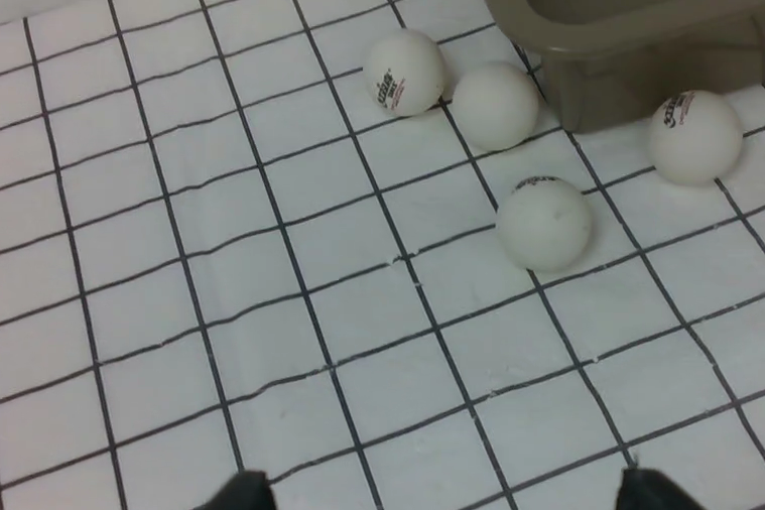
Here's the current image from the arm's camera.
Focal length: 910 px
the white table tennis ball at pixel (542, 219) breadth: 4 cm
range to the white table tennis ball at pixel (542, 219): 37 cm
